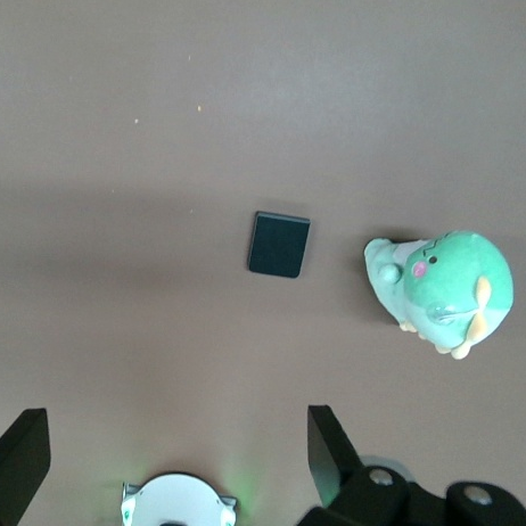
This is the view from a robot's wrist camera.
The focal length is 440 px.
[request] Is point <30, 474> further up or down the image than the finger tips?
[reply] Point <30, 474> is further down in the image.
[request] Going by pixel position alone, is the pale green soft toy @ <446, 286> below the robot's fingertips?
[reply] No.
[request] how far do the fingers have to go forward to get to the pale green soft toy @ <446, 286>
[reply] Around 27.2 cm to go.
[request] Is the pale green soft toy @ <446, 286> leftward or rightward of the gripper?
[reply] right
